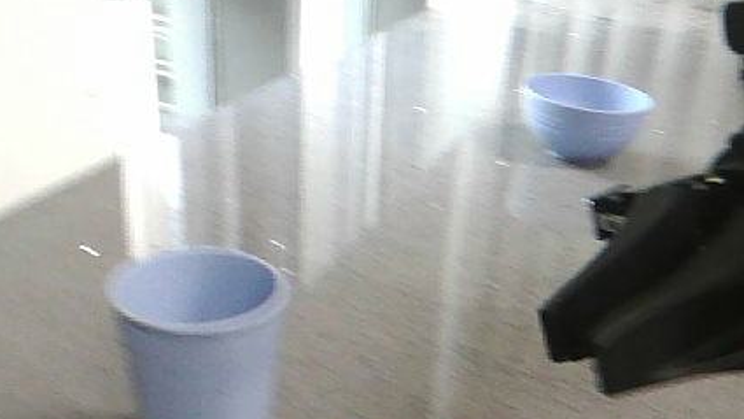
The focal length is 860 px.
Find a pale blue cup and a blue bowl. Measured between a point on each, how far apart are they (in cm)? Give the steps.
Pale blue cup: pixel (200, 307), depth ≈ 46.7 cm
Blue bowl: pixel (585, 118), depth ≈ 90.2 cm
Difference in the image plane ≈ 32.7 cm
Depth difference = 90.2 - 46.7 = 43.5 cm
Distance = √(difference in the image plane² + depth difference²) = √(32.7² + 43.5²) = 54.4 cm
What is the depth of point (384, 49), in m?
1.295
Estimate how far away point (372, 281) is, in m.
0.668
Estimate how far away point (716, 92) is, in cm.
130.7
